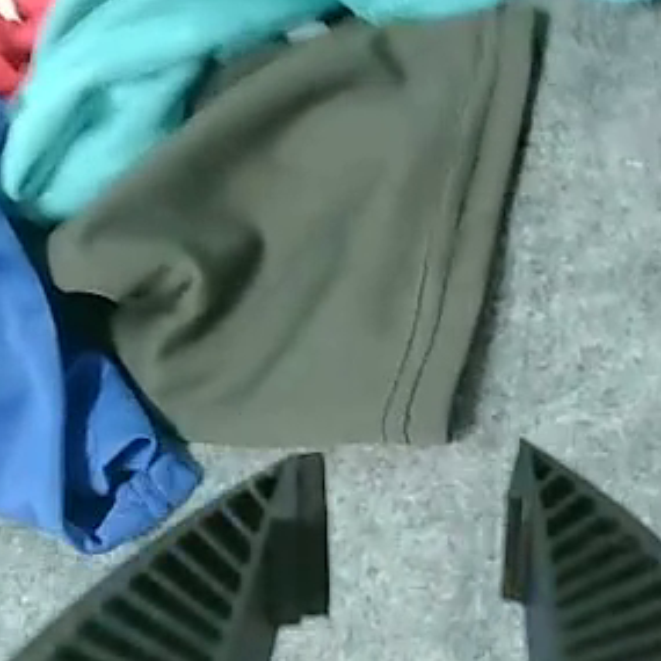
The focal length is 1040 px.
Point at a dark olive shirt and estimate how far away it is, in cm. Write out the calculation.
Position in the image: (309, 235)
Edge pixels: (61, 227), (504, 227)
Size in pixels = 504 − 61 = 443 px
True size ≈ 14.0 cm
Depth = focal length × true size ÷ size in pixels = 1040 × 14.0 ÷ 443 = 32.9 cm
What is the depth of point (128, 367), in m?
0.346
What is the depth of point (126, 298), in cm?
34.3
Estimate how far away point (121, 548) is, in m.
0.337
